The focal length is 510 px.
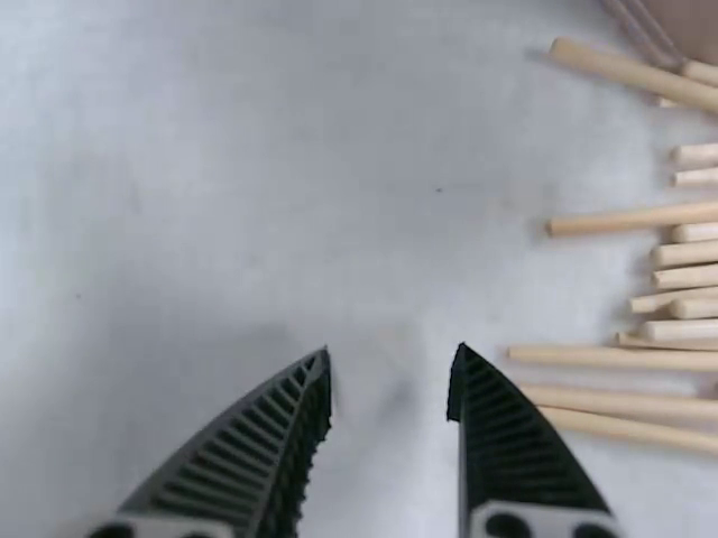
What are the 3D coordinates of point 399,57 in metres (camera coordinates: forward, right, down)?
(0.141, 0.014, -0.057)

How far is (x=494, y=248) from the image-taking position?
136mm

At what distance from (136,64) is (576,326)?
0.140 m

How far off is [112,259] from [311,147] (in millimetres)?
63

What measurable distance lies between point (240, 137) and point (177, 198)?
0.080 ft

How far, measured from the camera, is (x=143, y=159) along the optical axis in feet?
0.469

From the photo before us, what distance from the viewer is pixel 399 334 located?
5.35 inches

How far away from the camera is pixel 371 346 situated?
13.6cm

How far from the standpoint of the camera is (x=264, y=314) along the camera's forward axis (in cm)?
13.8

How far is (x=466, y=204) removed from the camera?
0.137 meters

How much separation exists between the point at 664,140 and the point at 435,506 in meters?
0.113

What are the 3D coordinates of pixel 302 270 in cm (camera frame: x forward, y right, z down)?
(13.9, -1.2, 0.2)

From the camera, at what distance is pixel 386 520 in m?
0.133

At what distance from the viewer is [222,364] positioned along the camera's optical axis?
0.451 ft

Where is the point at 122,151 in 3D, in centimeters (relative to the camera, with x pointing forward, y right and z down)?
(14.3, -6.3, -3.1)

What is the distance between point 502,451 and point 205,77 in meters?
0.121

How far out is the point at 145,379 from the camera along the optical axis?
0.138m
